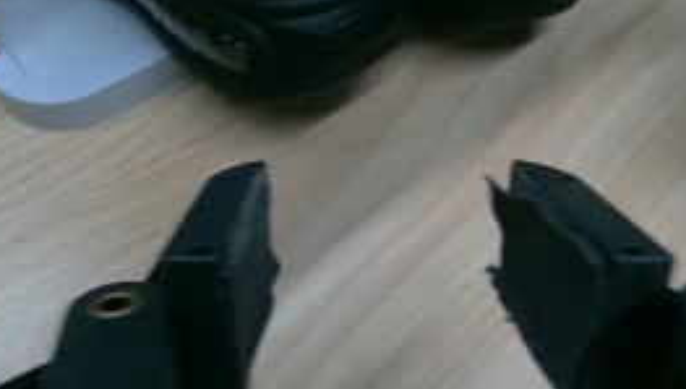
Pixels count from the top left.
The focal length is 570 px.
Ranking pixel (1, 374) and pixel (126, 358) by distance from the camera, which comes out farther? pixel (1, 374)
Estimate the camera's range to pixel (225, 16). approximately 15.3cm
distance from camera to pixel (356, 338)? approximately 14.7cm
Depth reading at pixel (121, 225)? approximately 15.9cm
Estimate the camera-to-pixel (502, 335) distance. approximately 15.2cm
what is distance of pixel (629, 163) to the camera approximately 19.0cm
